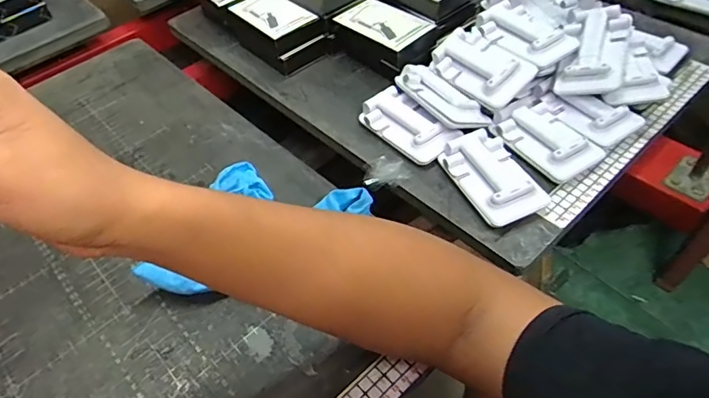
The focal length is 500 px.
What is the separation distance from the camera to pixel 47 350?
42.0 cm

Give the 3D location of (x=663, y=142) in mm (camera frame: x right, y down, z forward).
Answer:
(330, -60, 529)

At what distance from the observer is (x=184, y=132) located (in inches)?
23.20

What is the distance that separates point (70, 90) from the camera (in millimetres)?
672

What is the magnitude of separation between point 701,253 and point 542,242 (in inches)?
41.88

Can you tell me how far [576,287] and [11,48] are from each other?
1312 millimetres

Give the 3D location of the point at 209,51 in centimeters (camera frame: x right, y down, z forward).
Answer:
(-20.1, -20.5, 68.9)

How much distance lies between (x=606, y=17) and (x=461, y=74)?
16.5 cm

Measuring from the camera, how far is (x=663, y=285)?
1.30 m

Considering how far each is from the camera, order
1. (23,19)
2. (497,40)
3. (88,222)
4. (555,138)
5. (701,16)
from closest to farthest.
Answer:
(88,222), (555,138), (497,40), (701,16), (23,19)

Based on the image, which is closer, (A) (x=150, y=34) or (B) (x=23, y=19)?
(B) (x=23, y=19)

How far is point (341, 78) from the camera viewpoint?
63.1cm

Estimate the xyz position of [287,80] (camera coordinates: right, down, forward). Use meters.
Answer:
(-0.085, -0.151, 0.631)

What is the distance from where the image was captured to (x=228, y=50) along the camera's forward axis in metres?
0.69

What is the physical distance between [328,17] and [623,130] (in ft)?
1.20

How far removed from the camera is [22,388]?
0.40 m

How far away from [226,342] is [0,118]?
255 millimetres

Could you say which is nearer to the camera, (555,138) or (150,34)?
(555,138)

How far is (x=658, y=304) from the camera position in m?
1.27

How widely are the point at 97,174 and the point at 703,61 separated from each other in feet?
2.19

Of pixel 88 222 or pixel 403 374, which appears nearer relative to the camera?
pixel 88 222

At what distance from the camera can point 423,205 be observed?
493 mm

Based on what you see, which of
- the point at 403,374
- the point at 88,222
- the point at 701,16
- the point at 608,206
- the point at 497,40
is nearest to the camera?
the point at 88,222
